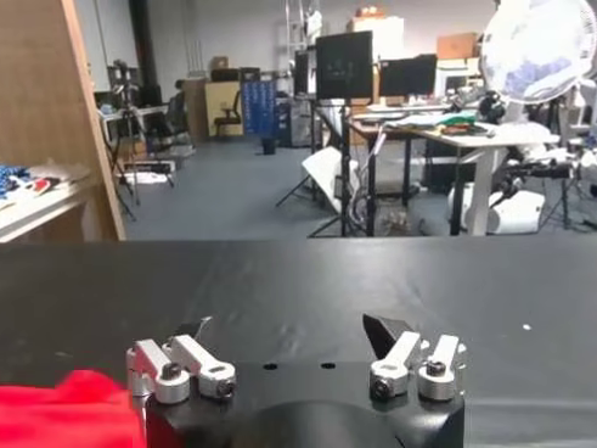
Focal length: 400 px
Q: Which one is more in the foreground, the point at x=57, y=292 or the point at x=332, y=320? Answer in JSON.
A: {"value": "point at x=332, y=320"}
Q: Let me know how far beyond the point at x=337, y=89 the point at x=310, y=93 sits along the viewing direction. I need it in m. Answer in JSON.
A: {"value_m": 0.81}
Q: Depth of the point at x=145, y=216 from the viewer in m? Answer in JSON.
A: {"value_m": 3.45}
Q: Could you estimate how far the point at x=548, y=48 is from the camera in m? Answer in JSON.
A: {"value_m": 1.36}
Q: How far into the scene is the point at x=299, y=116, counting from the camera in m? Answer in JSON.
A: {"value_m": 6.29}
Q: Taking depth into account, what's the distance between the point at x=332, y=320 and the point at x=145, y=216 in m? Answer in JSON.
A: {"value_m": 3.33}
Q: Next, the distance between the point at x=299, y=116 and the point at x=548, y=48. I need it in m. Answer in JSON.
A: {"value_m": 5.12}
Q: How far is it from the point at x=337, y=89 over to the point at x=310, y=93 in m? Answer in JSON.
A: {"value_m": 0.85}
